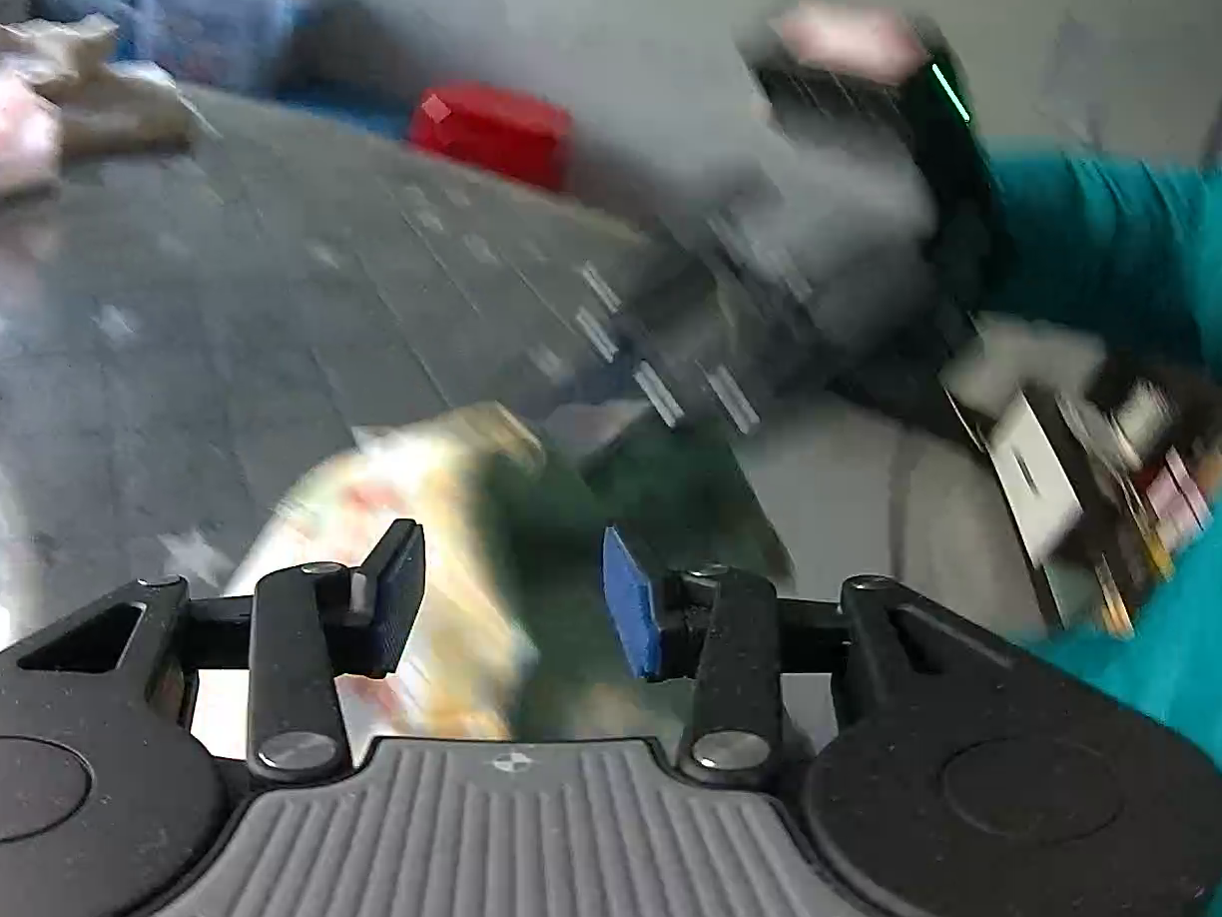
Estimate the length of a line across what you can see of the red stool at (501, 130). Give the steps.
Physical size ~ 31.4 cm
Opposite edges: (418, 104), (566, 150)
Apparent size = sqrt((566 - 418)**2 + (150 - 104)**2) = 155 px
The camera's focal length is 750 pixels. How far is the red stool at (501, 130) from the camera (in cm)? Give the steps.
Depth = focal length * physical size / apparent size = 750 * 31.4 / 155 = 151.9 cm
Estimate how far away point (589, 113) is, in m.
1.674
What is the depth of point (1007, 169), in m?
0.266
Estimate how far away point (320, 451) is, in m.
0.312
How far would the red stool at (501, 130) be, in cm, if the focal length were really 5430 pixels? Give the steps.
Depth = focal length * physical size / apparent size = 5430 * 31.4 / 155 = 1100.0 cm
